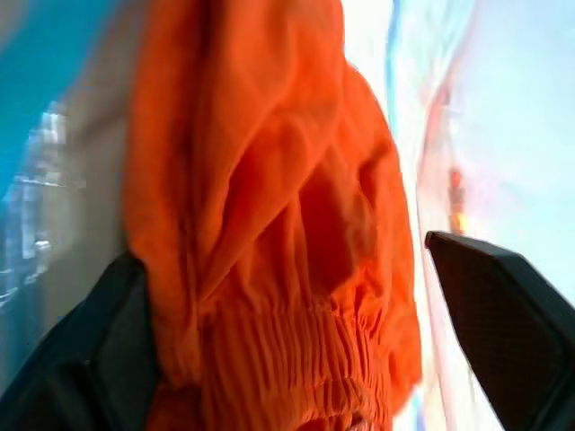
The picture puts the orange cloth at (270, 224) at a depth of 9.1 centimeters.
The camera is separated from the spot at (190, 303) by 7.9 centimeters.
The spot at (243, 383) sits 7.8 centimeters from the camera.
